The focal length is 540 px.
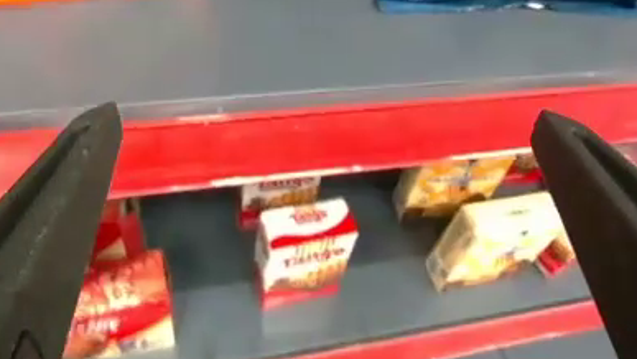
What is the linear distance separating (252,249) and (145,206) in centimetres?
15.2

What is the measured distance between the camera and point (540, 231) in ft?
2.21

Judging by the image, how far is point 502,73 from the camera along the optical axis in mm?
331

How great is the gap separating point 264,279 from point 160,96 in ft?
1.20

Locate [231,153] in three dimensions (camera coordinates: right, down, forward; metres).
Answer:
(-0.048, -0.014, 0.291)

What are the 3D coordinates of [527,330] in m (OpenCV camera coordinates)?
(0.283, 0.203, 0.765)

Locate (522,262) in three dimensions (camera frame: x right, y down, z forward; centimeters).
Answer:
(27.0, 10.9, 74.0)

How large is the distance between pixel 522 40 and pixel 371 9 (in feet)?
0.33

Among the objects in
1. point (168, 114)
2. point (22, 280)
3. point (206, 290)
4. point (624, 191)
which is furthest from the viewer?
point (206, 290)

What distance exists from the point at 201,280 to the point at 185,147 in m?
0.42

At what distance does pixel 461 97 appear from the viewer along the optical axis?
0.32 meters

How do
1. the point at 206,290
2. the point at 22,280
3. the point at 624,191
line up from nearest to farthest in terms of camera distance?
the point at 22,280 < the point at 624,191 < the point at 206,290

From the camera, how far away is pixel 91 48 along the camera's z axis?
0.983 ft

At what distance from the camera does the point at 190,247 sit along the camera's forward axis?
69.1 cm

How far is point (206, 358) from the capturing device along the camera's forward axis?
0.63 meters

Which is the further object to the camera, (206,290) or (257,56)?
(206,290)

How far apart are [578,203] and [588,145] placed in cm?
1.2

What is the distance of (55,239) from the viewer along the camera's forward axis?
3.36 inches

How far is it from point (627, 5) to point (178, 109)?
337 millimetres

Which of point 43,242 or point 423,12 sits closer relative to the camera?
point 43,242

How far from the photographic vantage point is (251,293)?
676 millimetres

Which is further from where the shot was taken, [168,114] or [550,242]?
[550,242]

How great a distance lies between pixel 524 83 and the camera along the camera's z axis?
33.4 cm
